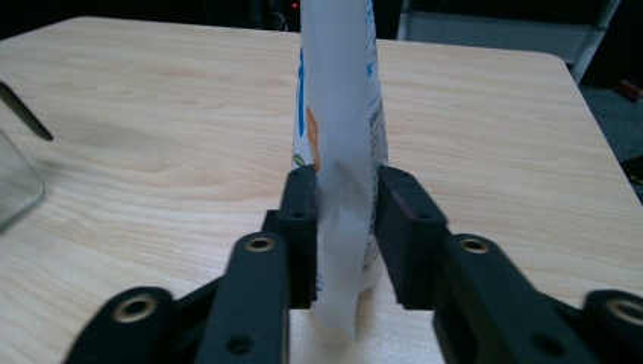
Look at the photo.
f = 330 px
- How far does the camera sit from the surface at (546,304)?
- 5.4 cm
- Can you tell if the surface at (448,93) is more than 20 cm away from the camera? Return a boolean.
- true
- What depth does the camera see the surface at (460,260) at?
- 6.5 cm
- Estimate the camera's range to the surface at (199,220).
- 21.4 cm
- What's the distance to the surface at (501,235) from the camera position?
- 19.6 cm
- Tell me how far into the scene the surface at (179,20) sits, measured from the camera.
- 142.2 cm
